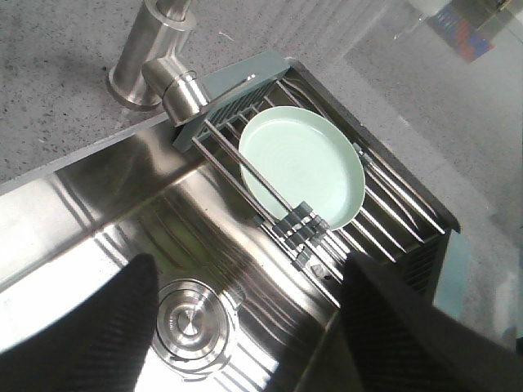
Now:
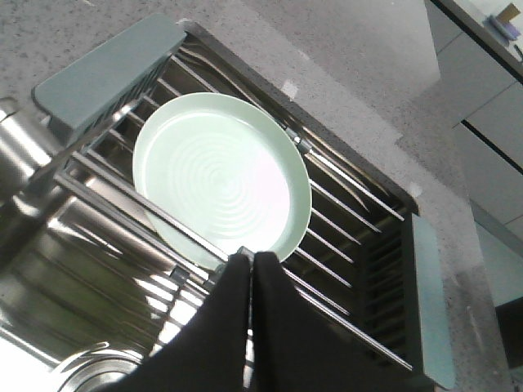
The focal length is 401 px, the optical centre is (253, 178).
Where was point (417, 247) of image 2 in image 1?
[449, 252]
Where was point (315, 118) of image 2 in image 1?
[380, 141]
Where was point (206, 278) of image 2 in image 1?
[275, 223]
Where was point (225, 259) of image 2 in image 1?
[290, 209]
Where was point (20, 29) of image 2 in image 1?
[191, 48]
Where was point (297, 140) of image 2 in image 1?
[360, 152]
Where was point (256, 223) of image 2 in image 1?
[317, 205]
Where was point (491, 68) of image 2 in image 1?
out of view
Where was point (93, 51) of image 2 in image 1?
[229, 66]
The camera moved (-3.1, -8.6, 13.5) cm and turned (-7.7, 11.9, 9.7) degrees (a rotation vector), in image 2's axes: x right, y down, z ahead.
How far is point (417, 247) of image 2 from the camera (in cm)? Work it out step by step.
Match in image 1: (449, 252)
Lens distortion: small
Corrected for the turn = (449, 252) rotated by (7.7, -11.9, -9.7) degrees = (357, 170)
Shift in y = 170 − 247 = -77 px
Pixels from centre = 170 − 178 = -8 px
Depth = (focal length × move down − pixels from centre × move ahead) ÷ shift = (401 × (-8.6) − (-8) × 13.5) ÷ (-77) = (-3448.6 − (-108)) ÷ (-77) = -3340.6 ÷ (-77) = 43.4 cm
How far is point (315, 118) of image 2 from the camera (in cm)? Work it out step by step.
Match in image 1: (380, 141)
Lens distortion: small
Corrected for the turn = (380, 141) rotated by (7.7, -11.9, -9.7) degrees = (283, 75)
Shift in y = 75 − 118 = -43 px
Pixels from centre = 75 − 178 = -103 px
Depth = (focal length × move down − pixels from centre × move ahead) ÷ shift = (401 × (-8.6) − (-103) × 13.5) ÷ (-43) = (-3448.6 − (-1390.5)) ÷ (-43) = -2058.1 ÷ (-43) = 47.9 cm
